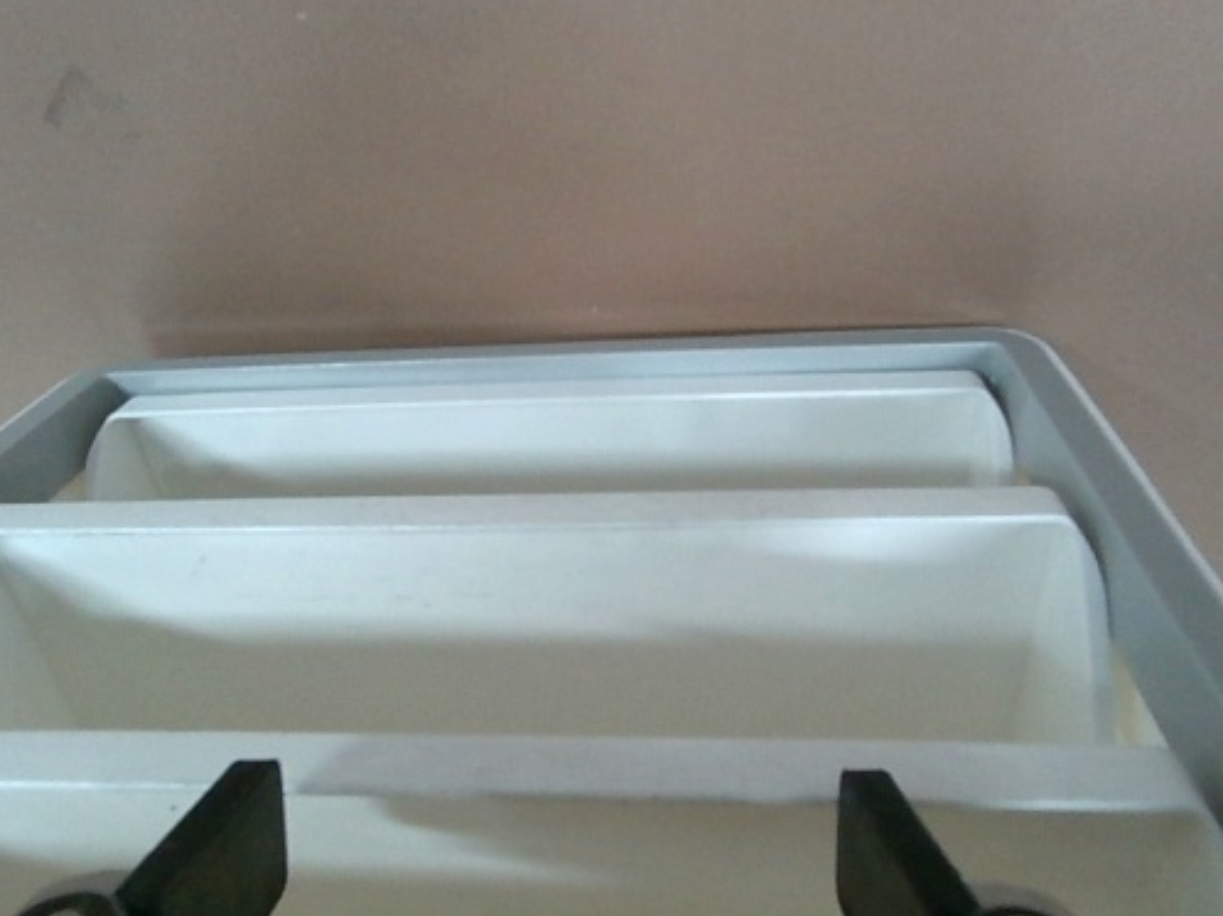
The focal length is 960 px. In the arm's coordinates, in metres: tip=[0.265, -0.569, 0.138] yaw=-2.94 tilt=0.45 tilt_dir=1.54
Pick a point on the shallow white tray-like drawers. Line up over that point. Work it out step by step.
Shallow white tray-like drawers: at (543, 595)
Spot straight below the gripper: (564, 817)
Error right in the image: about -0.014 m
Error up in the image: about 0.002 m
Image right, in the arm's axes = (cos(yaw), sin(yaw)) = (cos(-2.94), sin(-2.94)) = (-0.980, -0.200)
Image up, in the arm's axes = (-sin(yaw), cos(yaw)) = (0.200, -0.980)
Move = error right * image right + error up * image up = -0.014 * (-0.980, -0.200) + 0.002 * (0.200, -0.980) = (0.014, 0.001) m
Goal = tip + move = (0.265, -0.569) + (0.014, 0.001) = (0.279, -0.568) m
Distance to move = sqrt(0.014^2 + 0.001^2) = 0.014 m
Already lined up (within 0.02 m)? 0.014 < 0.02, so yes
